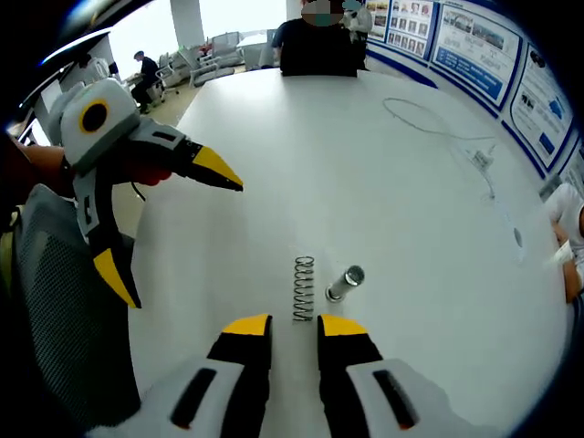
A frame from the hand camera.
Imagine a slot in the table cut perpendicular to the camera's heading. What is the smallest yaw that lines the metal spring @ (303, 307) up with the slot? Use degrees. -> 87°
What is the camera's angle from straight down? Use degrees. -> 31°
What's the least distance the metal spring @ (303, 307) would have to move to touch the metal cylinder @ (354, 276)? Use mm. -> 10 millimeters
